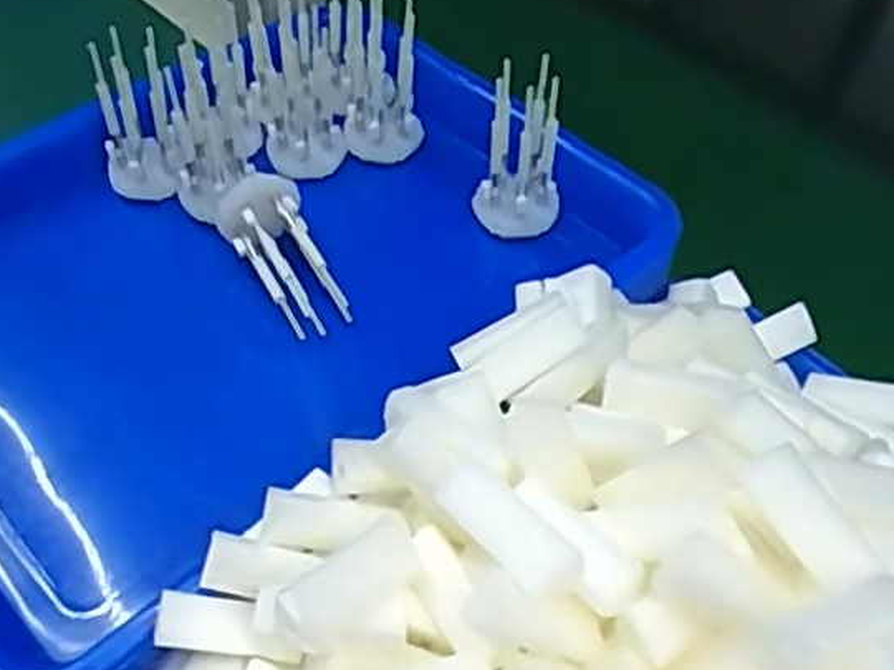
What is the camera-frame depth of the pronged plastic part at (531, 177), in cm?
42.0
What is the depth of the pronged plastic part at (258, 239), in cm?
42.1
